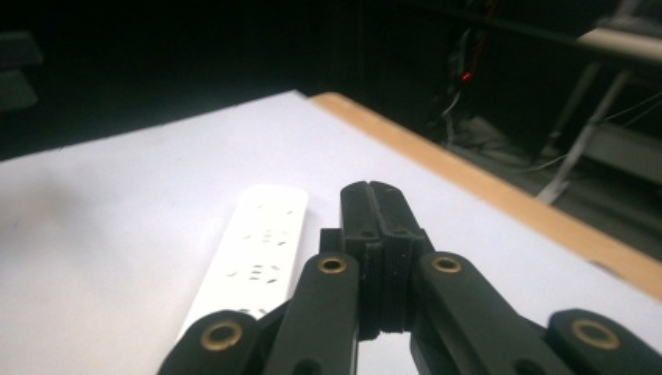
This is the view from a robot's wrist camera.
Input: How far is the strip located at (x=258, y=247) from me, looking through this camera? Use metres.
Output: approximately 0.306 metres
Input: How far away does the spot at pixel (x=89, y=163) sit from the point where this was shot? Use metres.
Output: approximately 0.426 metres
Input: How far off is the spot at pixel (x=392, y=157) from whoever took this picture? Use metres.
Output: approximately 0.516 metres
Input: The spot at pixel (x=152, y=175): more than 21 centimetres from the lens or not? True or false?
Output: true
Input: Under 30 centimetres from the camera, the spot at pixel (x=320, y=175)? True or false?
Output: false
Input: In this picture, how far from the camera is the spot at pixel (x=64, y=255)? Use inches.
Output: approximately 12.3 inches
